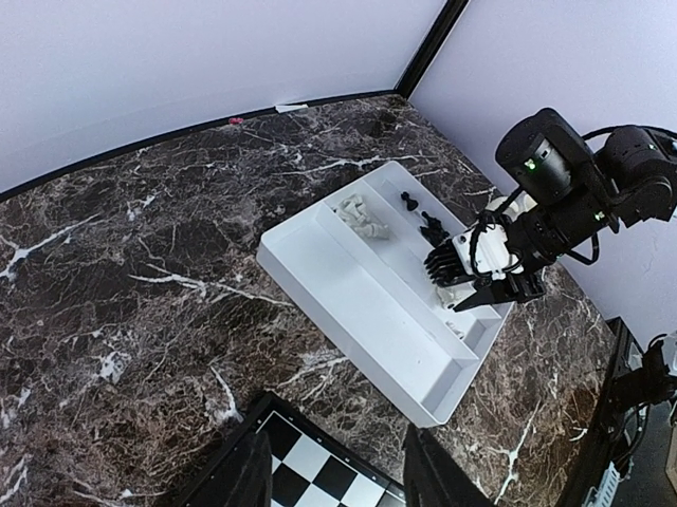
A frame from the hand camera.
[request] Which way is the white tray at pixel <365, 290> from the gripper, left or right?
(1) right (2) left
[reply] (1) right
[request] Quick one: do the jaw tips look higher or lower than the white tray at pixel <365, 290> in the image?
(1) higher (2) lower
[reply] (2) lower
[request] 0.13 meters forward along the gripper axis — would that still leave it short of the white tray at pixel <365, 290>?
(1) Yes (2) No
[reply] (1) Yes
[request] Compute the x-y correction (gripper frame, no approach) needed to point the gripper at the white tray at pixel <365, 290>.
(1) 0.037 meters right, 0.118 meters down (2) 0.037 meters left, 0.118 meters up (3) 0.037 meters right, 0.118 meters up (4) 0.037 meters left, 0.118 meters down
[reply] (1) 0.037 meters right, 0.118 meters down
